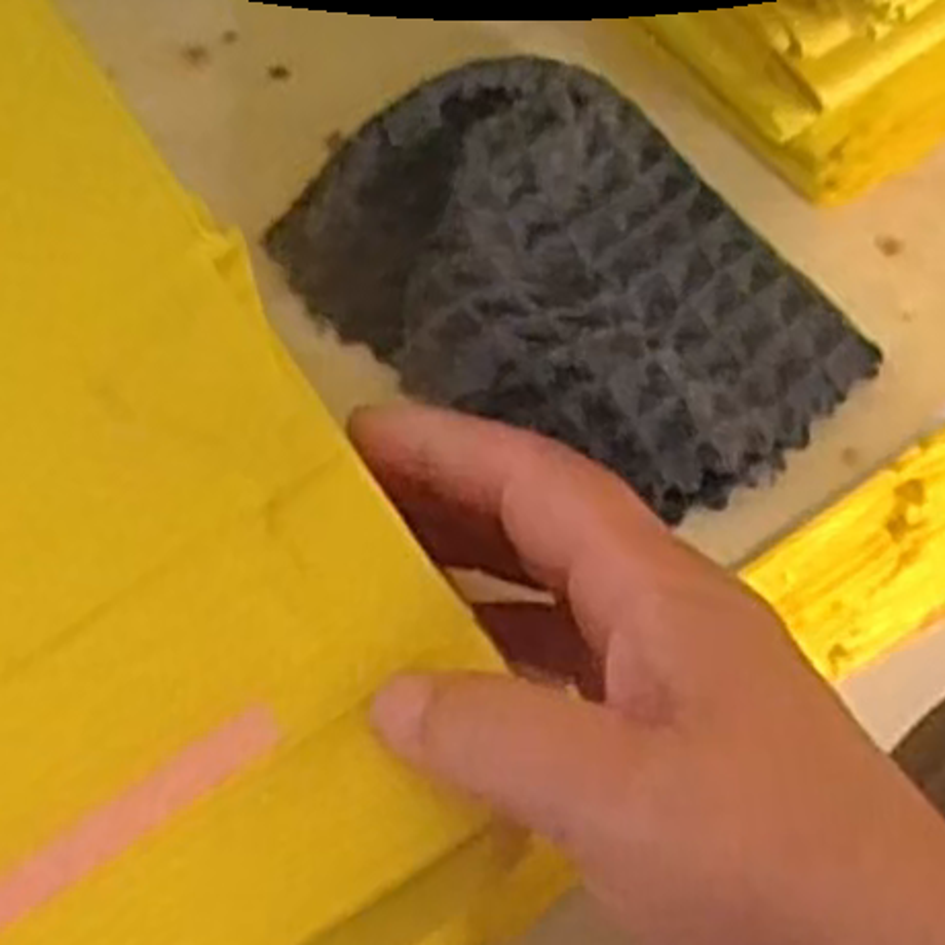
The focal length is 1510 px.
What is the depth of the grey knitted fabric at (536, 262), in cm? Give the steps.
Edges: (376, 111), (751, 489)
True span ≈ 13.7 cm
Span in pixels = sqrt((751 - 376)^2 + (489 - 111)^2) = 532 px
Depth = focal length * true span / span in pixels = 1510 * 13.7 / 532 = 38.9 cm
